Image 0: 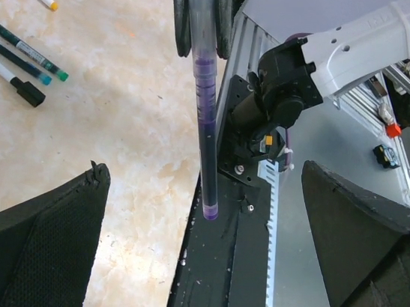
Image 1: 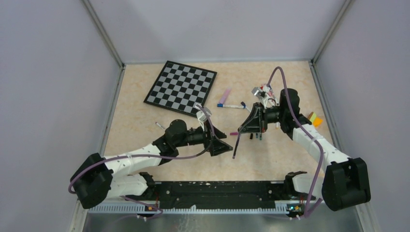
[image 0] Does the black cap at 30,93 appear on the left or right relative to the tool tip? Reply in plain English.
To reach the black cap at 30,93, the hand has to go left.
